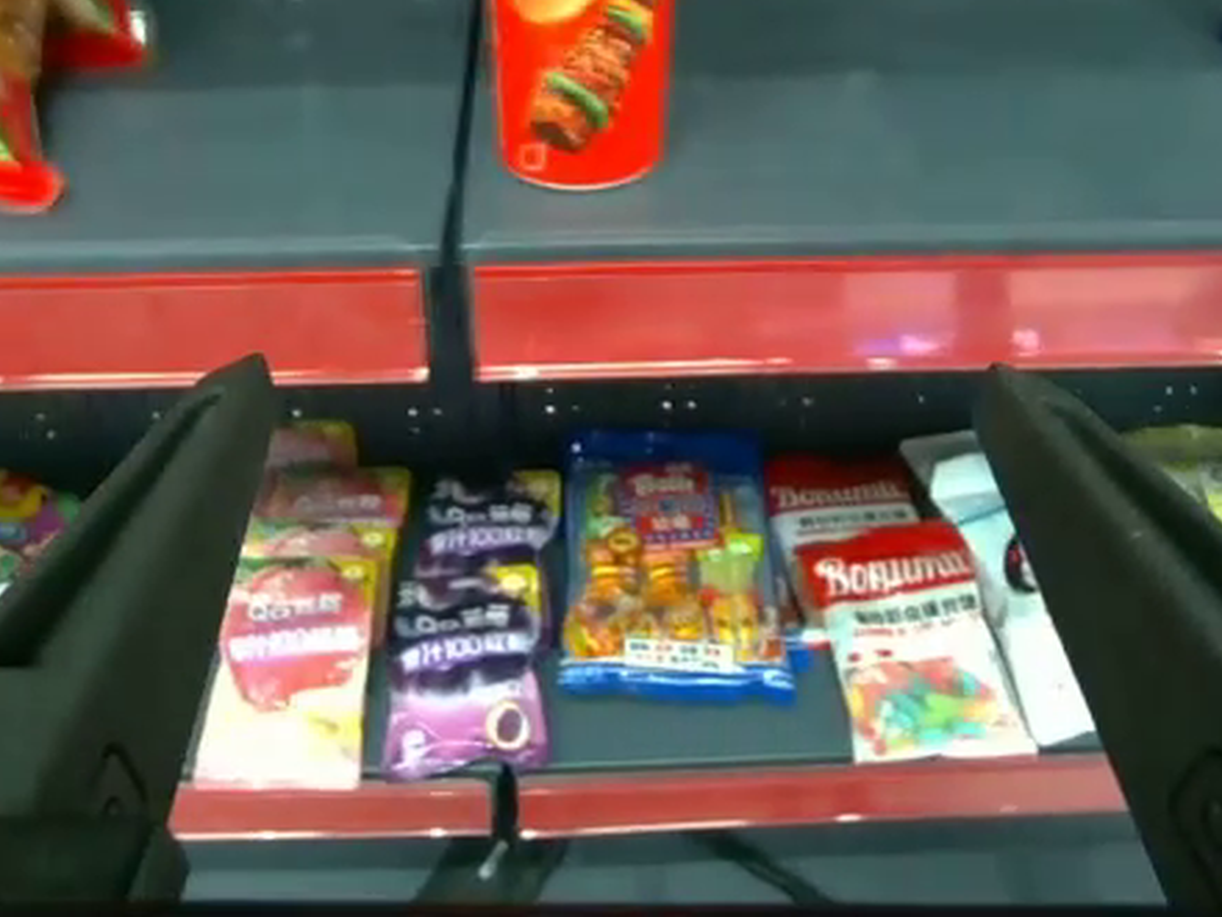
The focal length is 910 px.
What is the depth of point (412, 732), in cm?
60.4
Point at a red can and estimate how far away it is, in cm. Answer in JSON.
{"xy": [581, 40], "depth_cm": 30.5}
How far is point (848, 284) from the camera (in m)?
0.309
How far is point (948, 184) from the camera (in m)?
0.340
